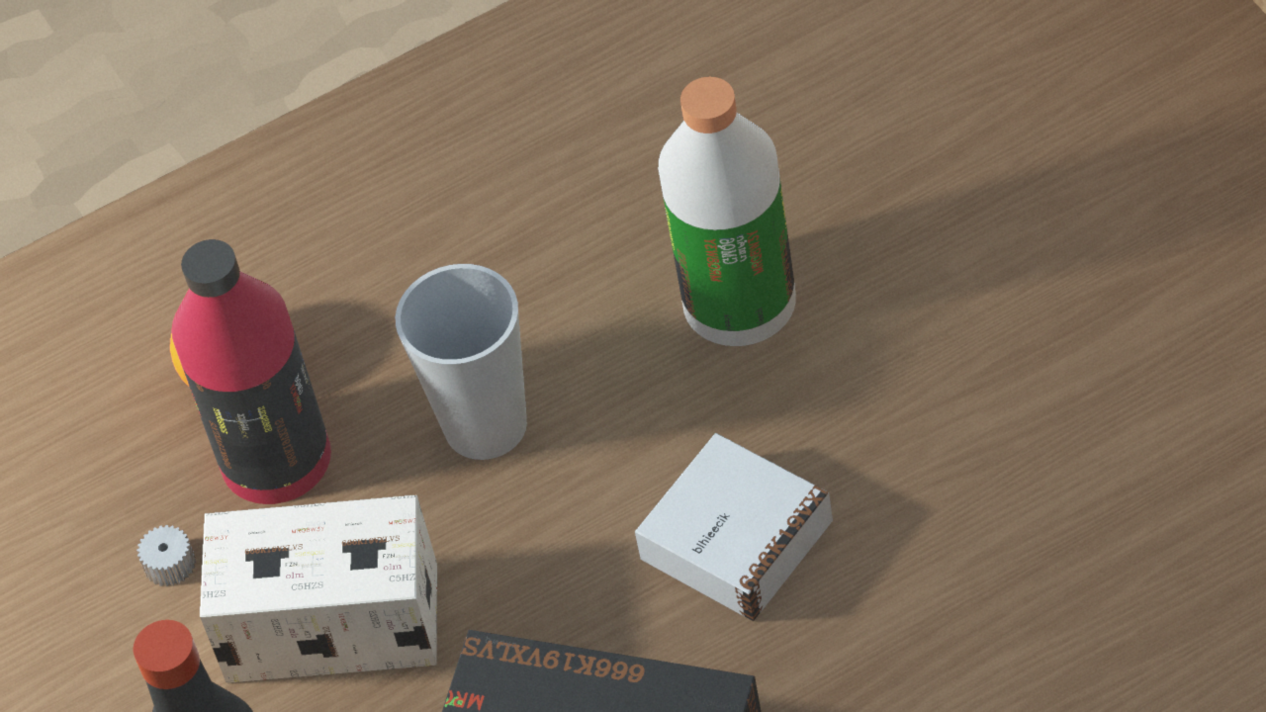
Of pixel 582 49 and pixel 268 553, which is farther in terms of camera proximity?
pixel 582 49

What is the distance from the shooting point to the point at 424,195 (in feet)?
7.62

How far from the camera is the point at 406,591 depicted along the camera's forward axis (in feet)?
6.78

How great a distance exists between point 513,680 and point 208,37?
1320 mm

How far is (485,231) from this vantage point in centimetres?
229.9

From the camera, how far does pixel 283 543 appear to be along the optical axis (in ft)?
6.87

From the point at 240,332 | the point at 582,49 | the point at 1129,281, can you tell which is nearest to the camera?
the point at 240,332

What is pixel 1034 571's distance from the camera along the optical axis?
2.11 metres

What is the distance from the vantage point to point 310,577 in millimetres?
2080

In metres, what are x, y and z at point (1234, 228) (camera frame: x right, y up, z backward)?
(0.355, 0.075, -2.234)

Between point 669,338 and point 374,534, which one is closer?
point 374,534

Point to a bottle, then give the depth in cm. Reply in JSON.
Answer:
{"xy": [726, 220], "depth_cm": 212.9}

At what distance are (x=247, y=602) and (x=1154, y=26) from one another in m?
0.68

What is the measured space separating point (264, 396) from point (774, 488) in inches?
11.45

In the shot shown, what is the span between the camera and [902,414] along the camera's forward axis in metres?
2.18

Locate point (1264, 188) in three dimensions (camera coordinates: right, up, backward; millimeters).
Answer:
(375, 100, -2249)

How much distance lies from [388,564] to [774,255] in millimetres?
293

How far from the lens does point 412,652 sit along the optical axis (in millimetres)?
2109

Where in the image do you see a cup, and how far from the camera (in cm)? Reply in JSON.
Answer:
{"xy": [467, 356], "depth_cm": 220.0}
